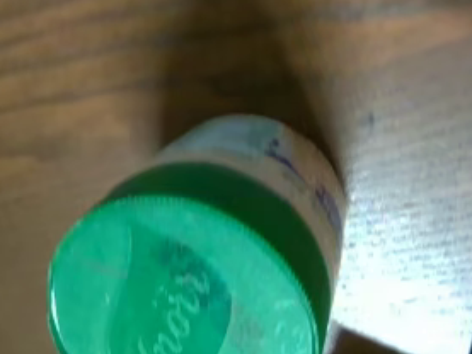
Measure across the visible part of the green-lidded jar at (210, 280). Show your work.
Real size ≈ 6.3 cm
Opposite edges: (56, 252), (331, 302)
Size in the image = √((331 - 56)² + (302 - 252)²) = 280 px
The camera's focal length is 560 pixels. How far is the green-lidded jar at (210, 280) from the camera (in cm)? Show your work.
Depth = focal length · real size / size in the image = 560 · 6.3 / 280 = 12.6 cm
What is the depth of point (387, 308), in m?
0.194
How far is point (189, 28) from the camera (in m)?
0.188
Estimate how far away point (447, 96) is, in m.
0.168
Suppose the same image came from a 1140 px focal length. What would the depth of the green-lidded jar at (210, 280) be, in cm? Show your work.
Depth = focal length · real size / size in the image = 1140 · 6.3 / 280 = 25.6 cm
